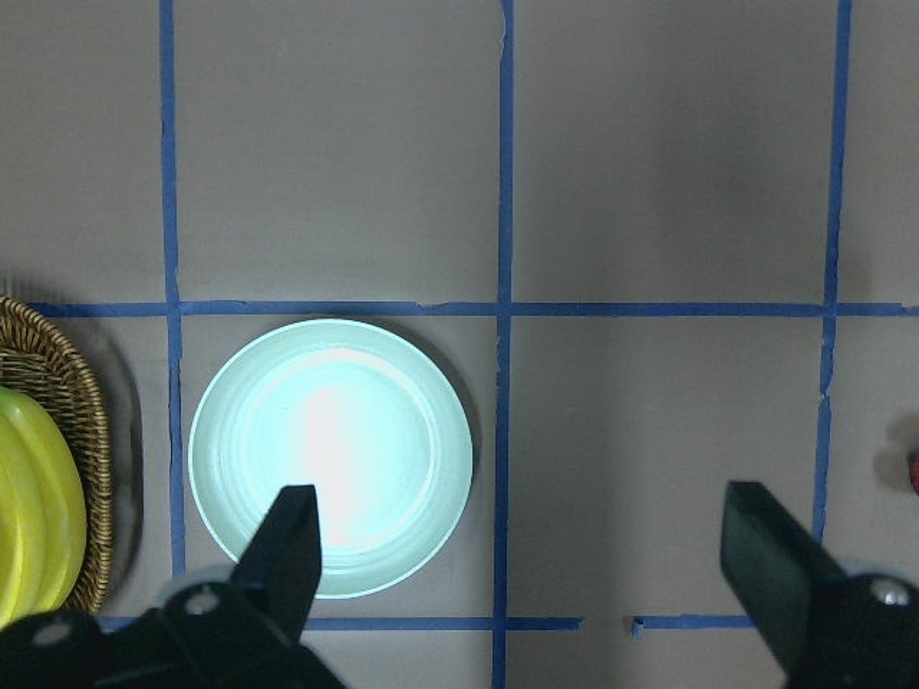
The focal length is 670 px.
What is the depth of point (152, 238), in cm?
48.0
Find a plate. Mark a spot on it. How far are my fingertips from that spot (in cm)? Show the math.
Where the fingertips would meet: at (519, 504), depth ≈ 15.9 cm
Plate: at (333, 405), depth ≈ 48.3 cm
Forward = object depth - fingertip depth = 48.3 - 15.9 = 32.4 cm
Right of the fingertips ≈ -11.0 cm
Down from the fingertips ≈ 0.7 cm
Total distance = √(forward² + right² + down²) = √(32.4² + (-11.0)² + 0.7²) = 34.2 cm
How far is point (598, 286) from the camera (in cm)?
48.8
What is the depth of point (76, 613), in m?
0.100
